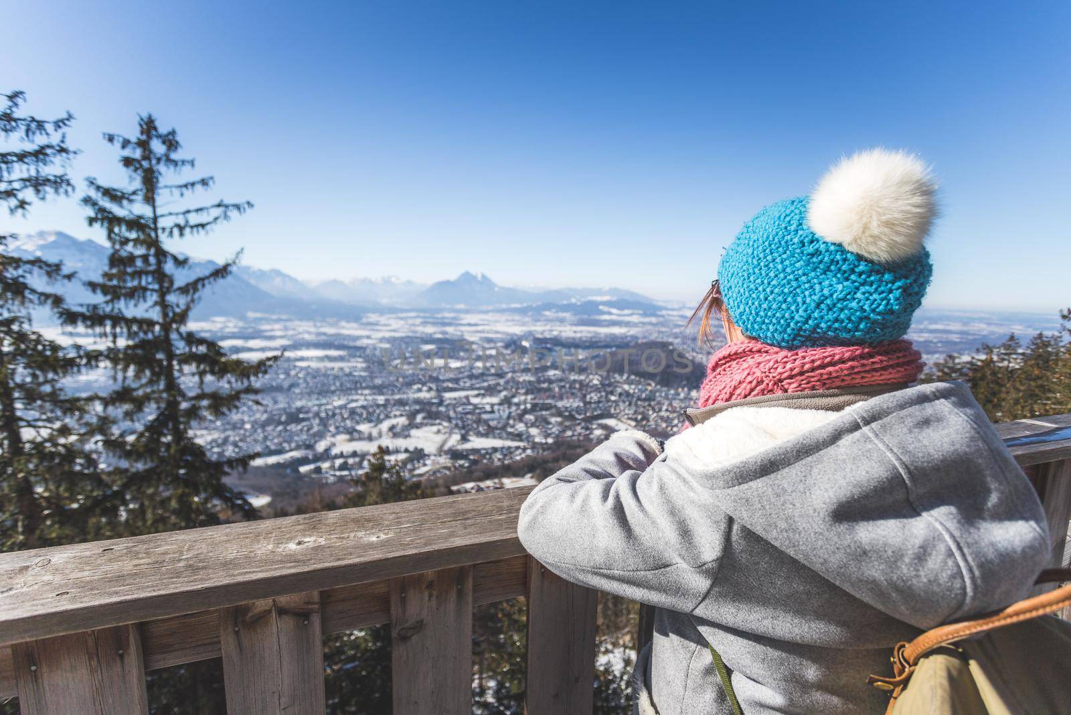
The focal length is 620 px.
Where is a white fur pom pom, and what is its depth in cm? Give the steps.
Position in the image: (875, 205)
Opposite edges: (808, 210), (935, 200)
Size in pixels = √((935 − 808)² + (210 − 200)²) = 127 px
Real size ≈ 12.6 cm
Depth = focal length × real size ÷ size in pixels = 620 × 12.6 ÷ 127 = 61.5 cm
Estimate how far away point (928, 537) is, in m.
0.511
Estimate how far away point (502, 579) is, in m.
0.814
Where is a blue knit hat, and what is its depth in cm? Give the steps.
Position in the image: (835, 256)
Opposite edges: (737, 325), (934, 187)
Size in pixels = √((934 − 737)² + (325 − 187)²) = 241 px
Real size ≈ 23.9 cm
Depth = focal length × real size ÷ size in pixels = 620 × 23.9 ÷ 241 = 61.5 cm
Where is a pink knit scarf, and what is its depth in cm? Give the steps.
Position in the image: (803, 370)
Opposite edges: (703, 380), (921, 359)
Size in pixels = √((921 − 703)² + (380 − 359)²) = 219 px
Real size ≈ 22.0 cm
Depth = focal length × real size ÷ size in pixels = 620 × 22.0 ÷ 219 = 62.3 cm
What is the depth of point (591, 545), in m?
0.630
